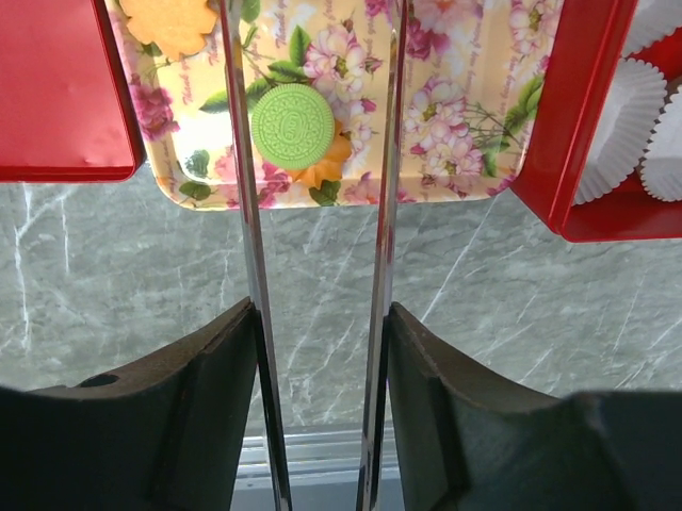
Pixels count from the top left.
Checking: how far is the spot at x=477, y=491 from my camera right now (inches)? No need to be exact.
It's 2 in away.
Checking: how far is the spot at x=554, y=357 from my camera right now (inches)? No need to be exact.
It's 14 in away.
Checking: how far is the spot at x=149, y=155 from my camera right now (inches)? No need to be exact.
It's 9 in away.
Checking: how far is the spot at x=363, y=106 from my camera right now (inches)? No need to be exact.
It's 9 in away.
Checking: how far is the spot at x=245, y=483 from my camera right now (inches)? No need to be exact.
It's 17 in away.
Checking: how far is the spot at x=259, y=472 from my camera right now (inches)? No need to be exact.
It's 17 in away.
